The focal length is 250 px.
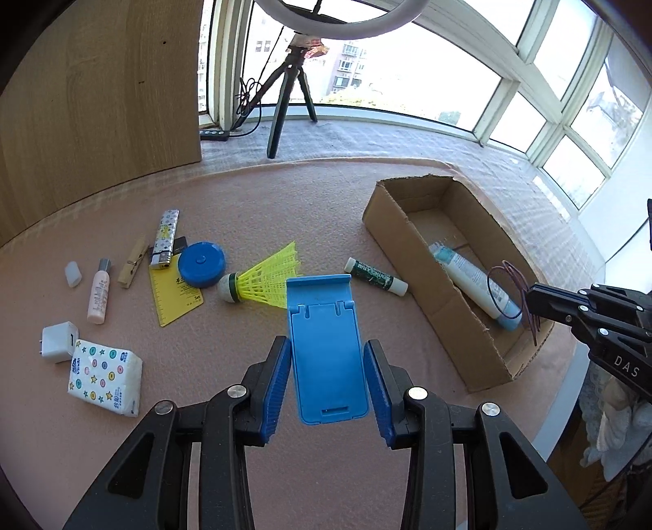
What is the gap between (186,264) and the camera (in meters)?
0.217

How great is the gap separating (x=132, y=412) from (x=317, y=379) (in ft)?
0.545

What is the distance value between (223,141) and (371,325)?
15.48 inches

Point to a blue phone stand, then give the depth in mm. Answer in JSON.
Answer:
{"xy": [326, 326], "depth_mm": 127}

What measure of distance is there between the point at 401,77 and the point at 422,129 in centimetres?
18.1

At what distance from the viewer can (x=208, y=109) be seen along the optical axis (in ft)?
1.231

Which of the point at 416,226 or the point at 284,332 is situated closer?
the point at 284,332

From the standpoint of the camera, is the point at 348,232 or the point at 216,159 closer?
the point at 348,232

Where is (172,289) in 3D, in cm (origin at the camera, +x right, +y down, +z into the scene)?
(-15.2, 1.1, 21.4)

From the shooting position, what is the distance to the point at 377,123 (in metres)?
0.548

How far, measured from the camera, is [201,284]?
0.712 feet

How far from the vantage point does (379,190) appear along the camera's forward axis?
26.1 cm

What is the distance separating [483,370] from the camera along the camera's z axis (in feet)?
0.646

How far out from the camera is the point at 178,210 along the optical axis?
25.8 cm

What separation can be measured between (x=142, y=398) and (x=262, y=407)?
6.79 inches

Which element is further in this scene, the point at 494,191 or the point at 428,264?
the point at 494,191

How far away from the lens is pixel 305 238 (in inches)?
11.13

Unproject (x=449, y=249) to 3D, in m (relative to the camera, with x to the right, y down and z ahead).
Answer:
(0.157, -0.037, 0.295)
